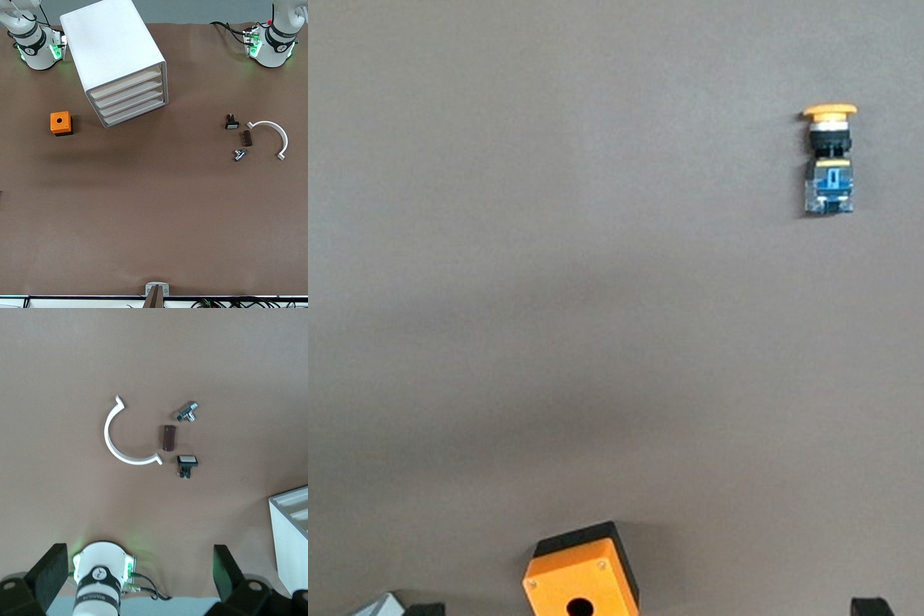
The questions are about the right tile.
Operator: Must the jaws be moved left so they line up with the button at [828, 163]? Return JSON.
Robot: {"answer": false}
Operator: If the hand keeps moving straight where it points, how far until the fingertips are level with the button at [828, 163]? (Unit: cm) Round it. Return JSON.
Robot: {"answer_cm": 36}
